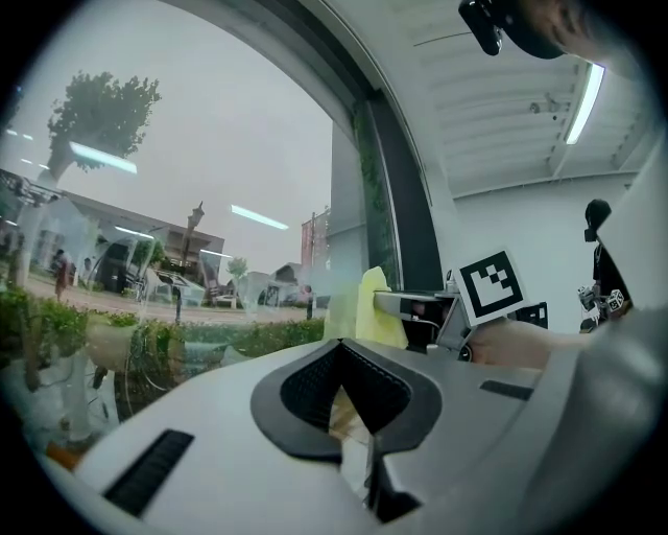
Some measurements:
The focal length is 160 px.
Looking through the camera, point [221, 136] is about 31 centimetres away.
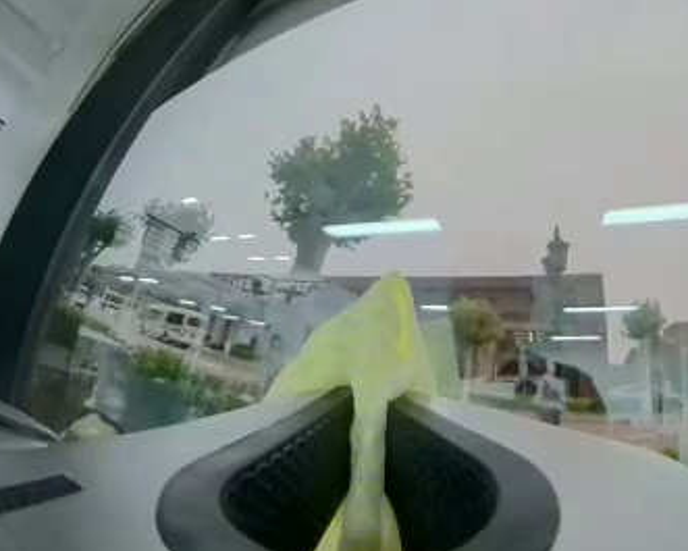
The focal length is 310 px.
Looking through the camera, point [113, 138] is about 64 centimetres away.
